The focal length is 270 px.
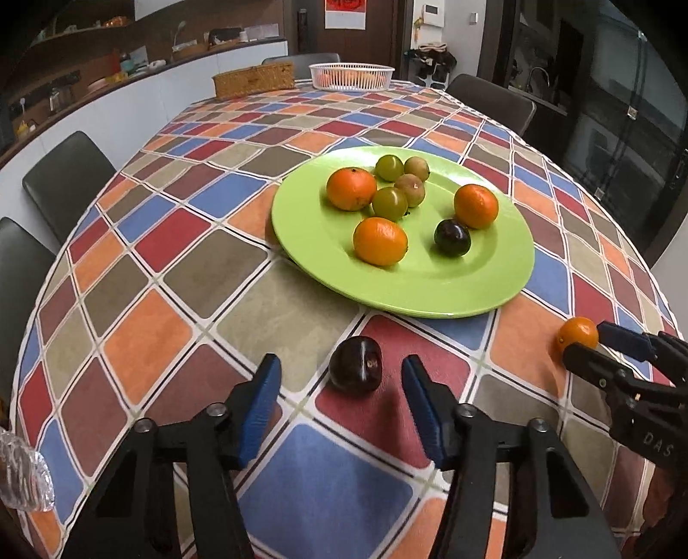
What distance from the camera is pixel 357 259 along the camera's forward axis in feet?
0.56

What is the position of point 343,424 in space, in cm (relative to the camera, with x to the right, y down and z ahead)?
(0.1, 6.6, 12.0)

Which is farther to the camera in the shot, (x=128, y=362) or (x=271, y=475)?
(x=128, y=362)

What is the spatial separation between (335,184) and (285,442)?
0.585 ft

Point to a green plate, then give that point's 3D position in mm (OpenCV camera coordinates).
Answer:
(430, 293), at (53, 0, 149)

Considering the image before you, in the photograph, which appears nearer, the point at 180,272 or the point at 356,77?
the point at 180,272

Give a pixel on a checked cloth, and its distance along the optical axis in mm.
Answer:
[172, 275], 177 mm

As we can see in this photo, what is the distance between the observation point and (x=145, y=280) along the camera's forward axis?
0.573ft

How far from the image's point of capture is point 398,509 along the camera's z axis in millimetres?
92

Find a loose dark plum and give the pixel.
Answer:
(356, 364)

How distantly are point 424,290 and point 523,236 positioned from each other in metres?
0.12

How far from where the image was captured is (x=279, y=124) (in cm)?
38.4

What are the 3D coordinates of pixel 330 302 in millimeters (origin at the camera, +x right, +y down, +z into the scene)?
(-7, 6, 164)

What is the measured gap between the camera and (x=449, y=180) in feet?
0.79

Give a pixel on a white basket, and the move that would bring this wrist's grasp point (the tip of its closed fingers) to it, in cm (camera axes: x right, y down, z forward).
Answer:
[351,75], offset (2.8, -62.7, 41.3)

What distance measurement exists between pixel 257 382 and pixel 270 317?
67 millimetres

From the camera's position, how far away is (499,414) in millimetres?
119

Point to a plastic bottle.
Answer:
(22, 477)

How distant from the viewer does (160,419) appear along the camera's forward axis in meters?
0.11

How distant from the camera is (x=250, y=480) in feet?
0.33

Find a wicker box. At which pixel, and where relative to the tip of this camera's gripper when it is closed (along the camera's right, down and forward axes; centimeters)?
(254, 80), offset (-26.4, -68.1, 44.9)

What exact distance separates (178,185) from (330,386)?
0.30 meters
